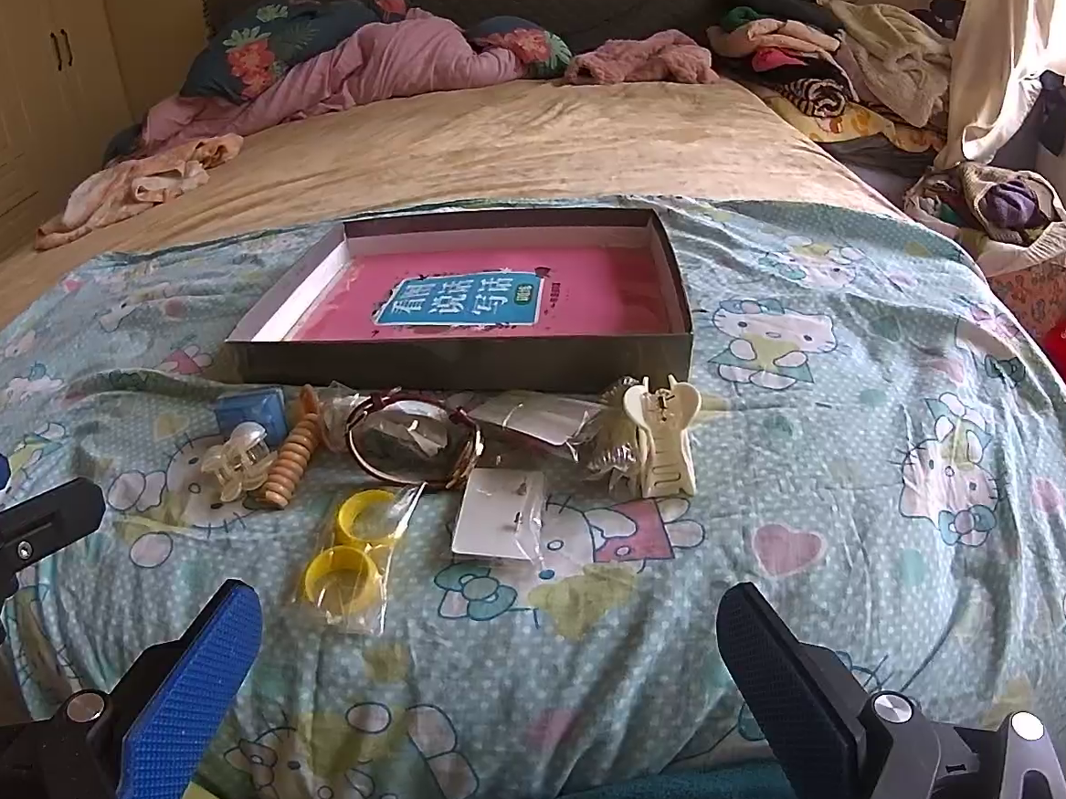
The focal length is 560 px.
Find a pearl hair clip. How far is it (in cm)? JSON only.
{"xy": [237, 459], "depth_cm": 29.7}
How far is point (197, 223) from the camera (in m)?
0.727
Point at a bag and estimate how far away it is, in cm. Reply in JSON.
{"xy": [349, 551], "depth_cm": 25.6}
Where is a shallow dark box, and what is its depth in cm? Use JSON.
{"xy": [458, 368], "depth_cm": 33.2}
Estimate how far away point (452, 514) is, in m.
0.285
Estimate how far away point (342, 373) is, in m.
0.345
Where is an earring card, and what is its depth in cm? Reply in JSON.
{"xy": [502, 519], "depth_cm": 27.0}
